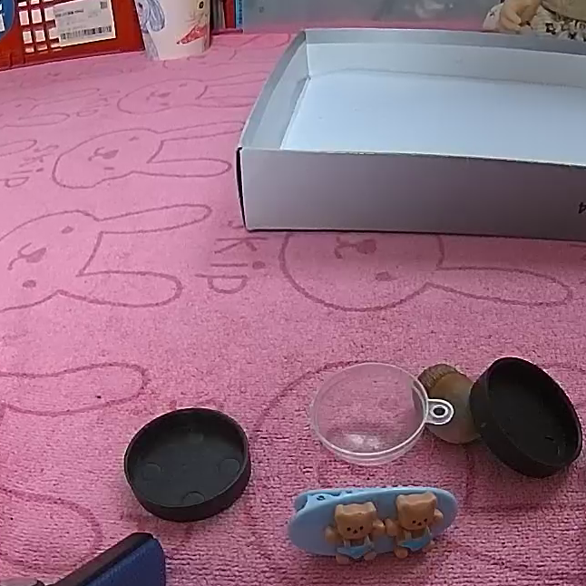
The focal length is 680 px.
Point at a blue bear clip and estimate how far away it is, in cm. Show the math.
Location: (349, 526)
Endpoints: (288, 527), (452, 522)
Size in pixels = √((452 - 288)² + (527 - 522)²) = 164 px
Real size ≈ 3.9 cm
Depth = focal length × real size / size in pixels = 680 × 3.9 / 164 = 16.2 cm
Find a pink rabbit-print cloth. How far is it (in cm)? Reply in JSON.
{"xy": [27, 268], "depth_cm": 25.2}
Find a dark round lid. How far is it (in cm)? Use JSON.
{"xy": [189, 464], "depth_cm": 17.3}
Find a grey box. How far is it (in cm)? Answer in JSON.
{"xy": [370, 129], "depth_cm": 35.1}
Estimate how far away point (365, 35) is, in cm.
41.9
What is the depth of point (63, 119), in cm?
39.2
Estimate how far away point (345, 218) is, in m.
0.26
